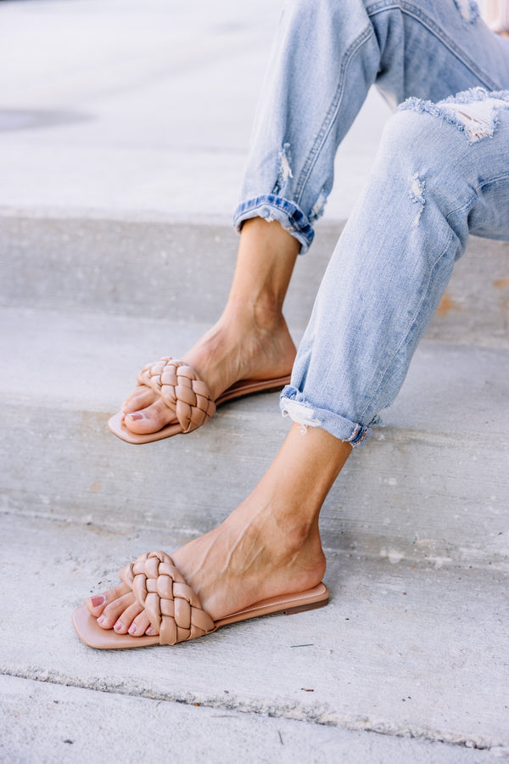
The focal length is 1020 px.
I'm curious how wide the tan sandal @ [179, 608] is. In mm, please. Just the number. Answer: 93
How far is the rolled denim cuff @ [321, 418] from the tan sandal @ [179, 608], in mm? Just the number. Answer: 244
